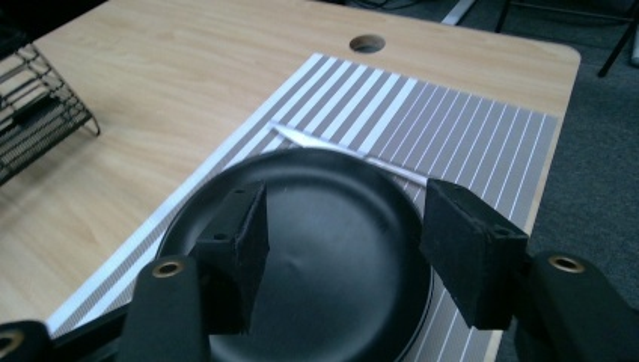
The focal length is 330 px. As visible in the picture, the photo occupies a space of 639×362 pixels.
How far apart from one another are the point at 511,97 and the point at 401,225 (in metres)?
0.220

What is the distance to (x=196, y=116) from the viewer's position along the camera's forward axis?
40.0cm

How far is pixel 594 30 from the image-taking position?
1478 mm

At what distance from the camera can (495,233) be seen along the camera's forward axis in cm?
6.9

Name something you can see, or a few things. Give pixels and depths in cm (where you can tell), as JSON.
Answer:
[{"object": "knife", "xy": [332, 148]}, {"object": "plate", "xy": [339, 187], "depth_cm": 29.8}]

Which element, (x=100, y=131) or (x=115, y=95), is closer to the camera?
(x=100, y=131)

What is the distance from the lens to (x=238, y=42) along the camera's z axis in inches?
19.50

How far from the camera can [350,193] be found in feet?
0.962

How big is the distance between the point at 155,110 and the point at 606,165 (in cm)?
130.7

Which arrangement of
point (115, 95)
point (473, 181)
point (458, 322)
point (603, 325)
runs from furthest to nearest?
1. point (115, 95)
2. point (473, 181)
3. point (458, 322)
4. point (603, 325)

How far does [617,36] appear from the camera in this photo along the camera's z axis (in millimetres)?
1433

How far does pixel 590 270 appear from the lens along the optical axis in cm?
6.0

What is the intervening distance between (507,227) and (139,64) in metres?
0.555

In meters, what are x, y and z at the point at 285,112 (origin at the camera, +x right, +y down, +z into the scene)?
(-0.039, -0.081, 0.388)

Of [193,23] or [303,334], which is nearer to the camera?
[303,334]

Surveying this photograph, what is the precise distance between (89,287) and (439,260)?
0.305m

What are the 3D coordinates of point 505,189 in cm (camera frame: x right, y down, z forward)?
(16.7, 0.8, 29.2)

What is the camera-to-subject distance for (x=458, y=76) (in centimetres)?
39.3
